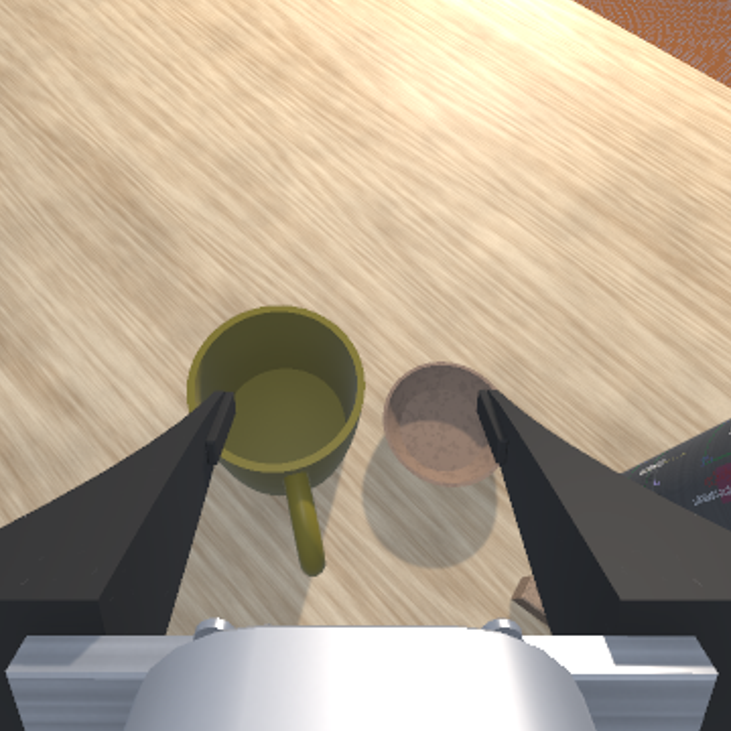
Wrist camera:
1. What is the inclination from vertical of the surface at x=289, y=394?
90 deg.
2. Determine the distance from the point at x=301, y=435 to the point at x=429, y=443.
6 centimeters.
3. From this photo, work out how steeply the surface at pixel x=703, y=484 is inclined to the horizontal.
90 deg.
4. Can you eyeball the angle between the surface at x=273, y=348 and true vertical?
3 deg.
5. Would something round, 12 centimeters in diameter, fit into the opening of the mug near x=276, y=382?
Nope.
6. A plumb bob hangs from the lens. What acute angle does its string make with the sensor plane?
66 deg.
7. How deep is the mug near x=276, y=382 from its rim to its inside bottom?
6 centimeters.
